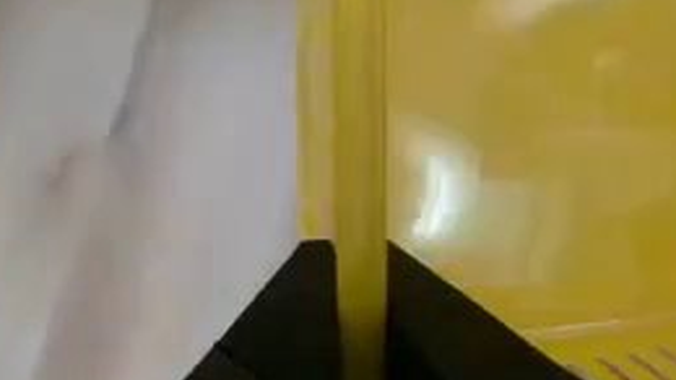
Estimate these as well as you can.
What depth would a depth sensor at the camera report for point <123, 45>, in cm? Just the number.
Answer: 38.5
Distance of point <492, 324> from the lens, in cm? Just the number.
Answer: 8.3
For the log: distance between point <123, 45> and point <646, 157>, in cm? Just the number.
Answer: 24.3
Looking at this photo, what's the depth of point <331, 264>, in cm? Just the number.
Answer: 9.8
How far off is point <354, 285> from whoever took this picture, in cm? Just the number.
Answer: 9.0
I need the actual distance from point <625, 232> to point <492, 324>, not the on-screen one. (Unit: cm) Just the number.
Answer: 16.9
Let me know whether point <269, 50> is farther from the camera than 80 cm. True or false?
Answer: False
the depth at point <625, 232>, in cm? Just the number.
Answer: 23.9
